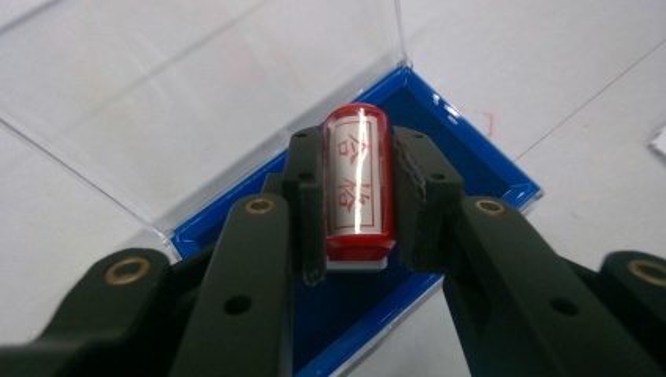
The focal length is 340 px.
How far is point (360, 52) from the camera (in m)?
0.187
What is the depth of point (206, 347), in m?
0.047
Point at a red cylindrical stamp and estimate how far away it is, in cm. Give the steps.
Location: (357, 137)
Edge pixels: (354, 104), (361, 259)
Size in pixels = √((361 - 354)² + (259 - 104)²) = 155 px
Real size ≈ 4.8 cm
Depth = focal length × real size / size in pixels = 340 × 4.8 / 155 = 10.5 cm
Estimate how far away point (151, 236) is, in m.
0.159
